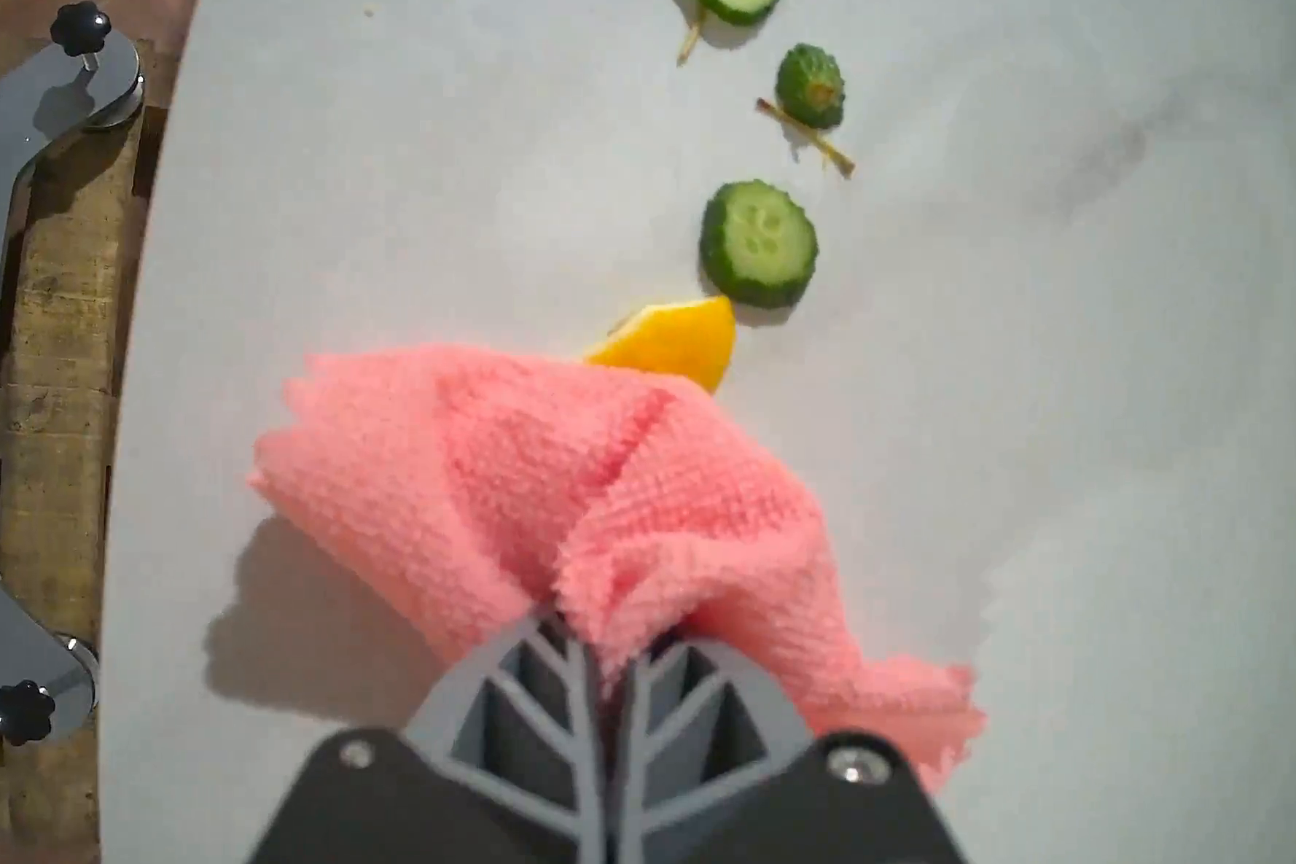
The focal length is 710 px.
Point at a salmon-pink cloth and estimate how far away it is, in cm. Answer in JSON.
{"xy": [484, 486], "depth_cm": 11.4}
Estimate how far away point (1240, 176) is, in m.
0.285
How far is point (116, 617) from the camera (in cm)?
9.9
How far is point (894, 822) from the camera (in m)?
0.063
